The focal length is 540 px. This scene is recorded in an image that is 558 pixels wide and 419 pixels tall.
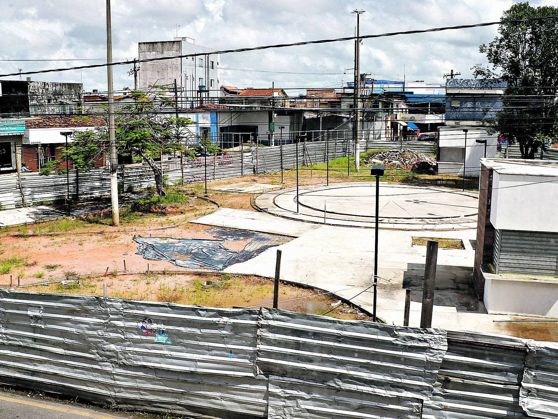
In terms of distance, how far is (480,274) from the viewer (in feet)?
54.1

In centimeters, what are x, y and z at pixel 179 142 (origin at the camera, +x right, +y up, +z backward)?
(-548, 371, -2951)

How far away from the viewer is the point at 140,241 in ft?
74.6

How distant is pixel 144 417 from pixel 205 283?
28.8 feet

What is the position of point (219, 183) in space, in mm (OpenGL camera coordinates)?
(-4468, 1975, -40591)

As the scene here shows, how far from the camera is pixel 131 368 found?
29.6 feet

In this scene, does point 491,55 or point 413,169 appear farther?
point 413,169

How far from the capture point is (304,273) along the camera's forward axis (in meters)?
19.0

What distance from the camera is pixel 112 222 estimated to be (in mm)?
26439

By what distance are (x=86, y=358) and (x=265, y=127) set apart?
54.7 meters

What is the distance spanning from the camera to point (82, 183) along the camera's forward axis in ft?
106

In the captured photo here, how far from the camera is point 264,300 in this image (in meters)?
16.4

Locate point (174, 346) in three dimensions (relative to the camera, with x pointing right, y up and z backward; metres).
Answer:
(-1.70, -2.23, -8.77)

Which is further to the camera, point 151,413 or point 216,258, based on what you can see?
point 216,258

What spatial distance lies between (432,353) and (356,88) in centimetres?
3642

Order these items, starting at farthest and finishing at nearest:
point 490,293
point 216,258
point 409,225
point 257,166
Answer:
point 257,166 > point 409,225 > point 216,258 > point 490,293

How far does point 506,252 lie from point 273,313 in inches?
349

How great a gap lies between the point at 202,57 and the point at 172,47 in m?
5.92

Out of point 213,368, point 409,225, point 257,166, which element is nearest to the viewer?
point 213,368

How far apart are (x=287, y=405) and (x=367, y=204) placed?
78.6ft

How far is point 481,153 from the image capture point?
42.8 m

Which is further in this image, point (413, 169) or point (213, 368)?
point (413, 169)

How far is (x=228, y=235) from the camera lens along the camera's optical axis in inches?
957
